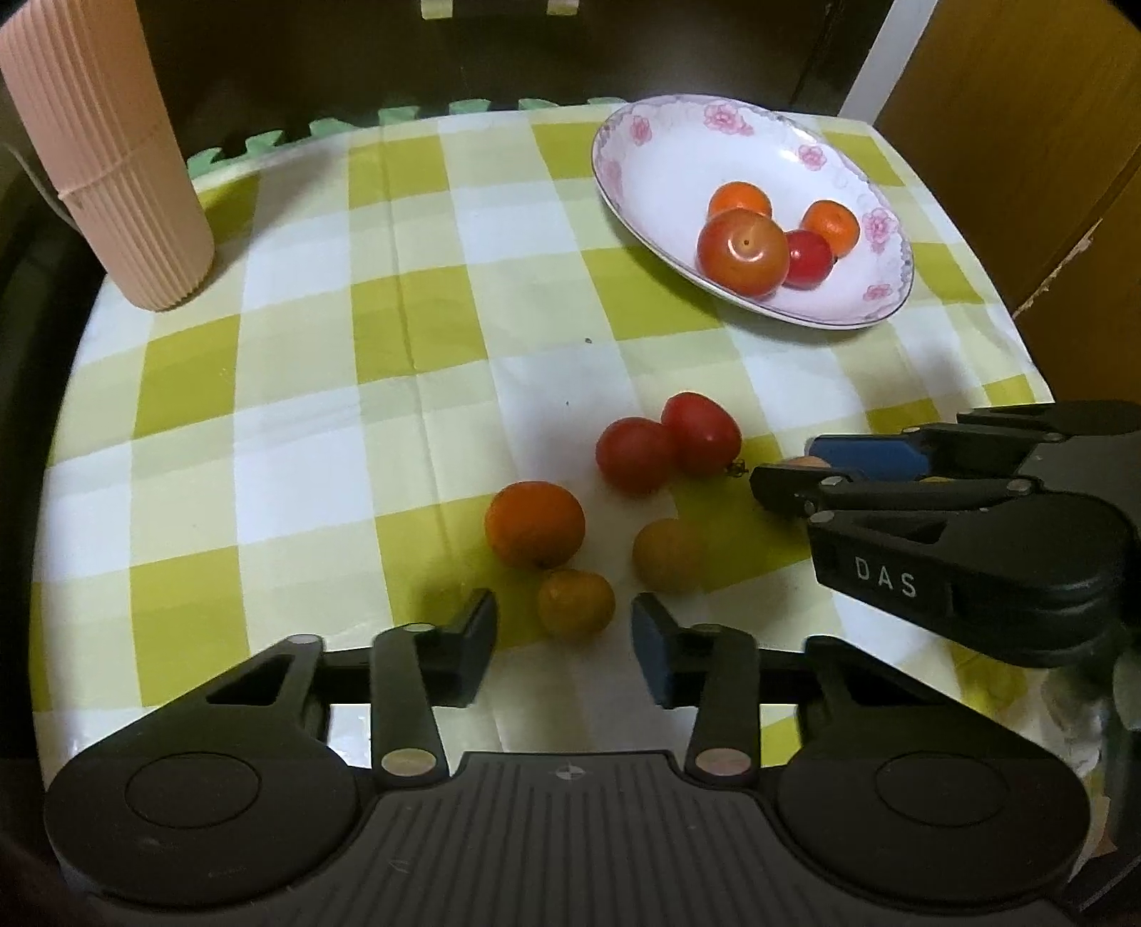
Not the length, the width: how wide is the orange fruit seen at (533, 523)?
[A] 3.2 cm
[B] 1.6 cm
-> [A]
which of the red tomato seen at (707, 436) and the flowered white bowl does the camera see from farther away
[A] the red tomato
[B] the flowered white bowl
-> [B]
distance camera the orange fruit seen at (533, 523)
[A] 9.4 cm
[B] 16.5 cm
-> [B]
